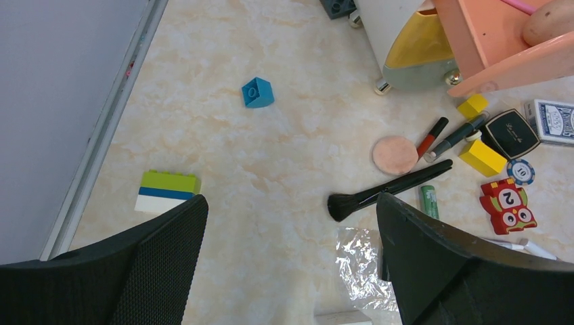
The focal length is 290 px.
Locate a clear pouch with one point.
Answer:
(362, 264)

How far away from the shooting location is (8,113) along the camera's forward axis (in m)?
0.31

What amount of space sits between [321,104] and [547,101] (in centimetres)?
34.2

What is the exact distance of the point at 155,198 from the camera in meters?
0.34

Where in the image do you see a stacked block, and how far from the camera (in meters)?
(164,192), 0.347 meters

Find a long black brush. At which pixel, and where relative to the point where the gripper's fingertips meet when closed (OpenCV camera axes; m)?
(392, 186), offset (0.135, 0.013, 0.242)

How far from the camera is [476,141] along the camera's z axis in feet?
1.32

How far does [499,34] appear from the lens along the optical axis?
0.26 m

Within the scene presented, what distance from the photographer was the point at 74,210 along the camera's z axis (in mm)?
375

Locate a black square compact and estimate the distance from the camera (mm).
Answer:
[509, 132], 415 mm

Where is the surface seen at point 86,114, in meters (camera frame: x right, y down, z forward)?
(-0.298, -0.071, 0.421)

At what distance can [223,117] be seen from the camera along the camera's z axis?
414mm

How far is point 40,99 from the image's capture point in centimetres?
34.3

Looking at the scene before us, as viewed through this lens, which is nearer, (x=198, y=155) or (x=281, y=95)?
(x=198, y=155)

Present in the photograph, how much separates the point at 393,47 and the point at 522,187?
289 millimetres

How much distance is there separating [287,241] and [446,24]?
28.9 cm

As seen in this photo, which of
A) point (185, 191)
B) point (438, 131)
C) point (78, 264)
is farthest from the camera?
point (438, 131)

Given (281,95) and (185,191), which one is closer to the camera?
(185,191)

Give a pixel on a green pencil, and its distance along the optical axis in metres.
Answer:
(429, 201), 0.381 metres

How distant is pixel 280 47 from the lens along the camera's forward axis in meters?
0.45

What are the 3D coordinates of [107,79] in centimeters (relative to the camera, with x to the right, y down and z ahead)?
(-28.6, -12.9, 45.0)

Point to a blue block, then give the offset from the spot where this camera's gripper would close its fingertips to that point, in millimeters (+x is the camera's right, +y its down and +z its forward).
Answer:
(258, 93), offset (-46, -115, 254)

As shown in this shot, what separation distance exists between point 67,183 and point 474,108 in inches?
23.23
